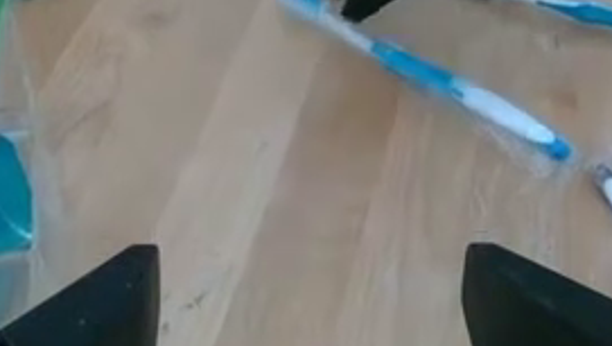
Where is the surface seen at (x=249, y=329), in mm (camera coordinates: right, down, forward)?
(-25, 68, 321)

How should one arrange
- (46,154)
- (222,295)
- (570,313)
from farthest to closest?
(46,154)
(222,295)
(570,313)

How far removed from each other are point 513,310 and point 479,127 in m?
0.311

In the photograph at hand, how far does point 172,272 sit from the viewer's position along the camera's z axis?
33.3cm

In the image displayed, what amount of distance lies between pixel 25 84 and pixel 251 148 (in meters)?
0.131

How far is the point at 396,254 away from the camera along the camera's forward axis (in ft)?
1.141

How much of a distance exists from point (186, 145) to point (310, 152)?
6.4 centimetres

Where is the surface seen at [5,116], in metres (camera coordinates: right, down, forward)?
(-0.160, -0.030, 0.377)

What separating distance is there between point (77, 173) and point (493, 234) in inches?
8.06

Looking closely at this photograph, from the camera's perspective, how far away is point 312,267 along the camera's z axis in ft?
1.116

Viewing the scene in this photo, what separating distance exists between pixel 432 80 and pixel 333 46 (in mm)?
59

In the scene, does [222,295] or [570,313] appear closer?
[570,313]

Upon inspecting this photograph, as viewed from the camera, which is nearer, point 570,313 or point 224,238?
point 570,313

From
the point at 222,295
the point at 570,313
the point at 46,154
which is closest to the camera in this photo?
the point at 570,313

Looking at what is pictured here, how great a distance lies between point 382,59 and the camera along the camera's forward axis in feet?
1.368

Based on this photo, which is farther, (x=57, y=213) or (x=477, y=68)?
(x=477, y=68)

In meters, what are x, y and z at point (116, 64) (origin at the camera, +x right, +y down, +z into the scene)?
(-0.107, -0.061, 0.401)

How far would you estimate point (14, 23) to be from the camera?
16.28 inches

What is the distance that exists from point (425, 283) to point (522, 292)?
25.4 centimetres

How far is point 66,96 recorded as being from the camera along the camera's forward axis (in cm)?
38.6

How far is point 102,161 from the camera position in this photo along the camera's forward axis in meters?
0.364

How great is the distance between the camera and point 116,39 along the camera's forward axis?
412 millimetres

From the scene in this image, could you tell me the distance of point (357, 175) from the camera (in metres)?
0.371
